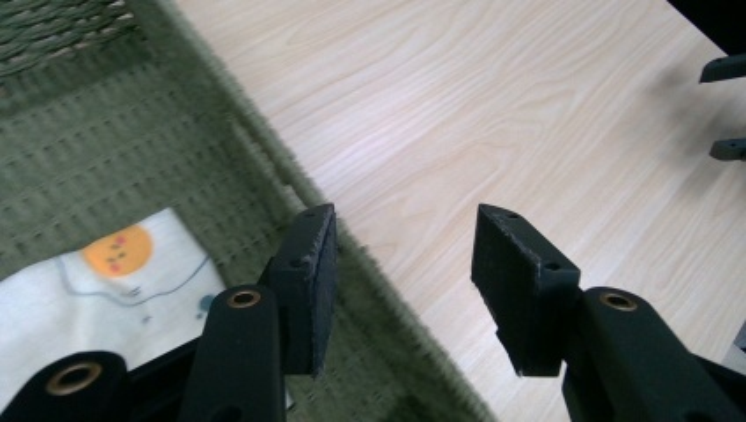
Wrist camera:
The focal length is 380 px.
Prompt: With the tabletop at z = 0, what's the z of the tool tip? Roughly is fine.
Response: about 153 millimeters

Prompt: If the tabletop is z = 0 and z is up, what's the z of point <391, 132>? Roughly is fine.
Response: about 0 millimeters

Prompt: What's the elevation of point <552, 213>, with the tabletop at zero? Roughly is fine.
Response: about 0 millimeters

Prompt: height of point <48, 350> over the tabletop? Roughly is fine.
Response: about 32 millimeters

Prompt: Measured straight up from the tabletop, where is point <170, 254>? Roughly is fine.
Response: about 17 millimeters

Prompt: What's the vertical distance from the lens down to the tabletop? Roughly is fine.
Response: about 259 millimeters

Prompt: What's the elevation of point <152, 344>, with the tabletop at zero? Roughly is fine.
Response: about 22 millimeters

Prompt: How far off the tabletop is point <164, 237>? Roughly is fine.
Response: about 16 millimeters

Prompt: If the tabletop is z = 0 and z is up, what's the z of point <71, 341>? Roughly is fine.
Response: about 31 millimeters

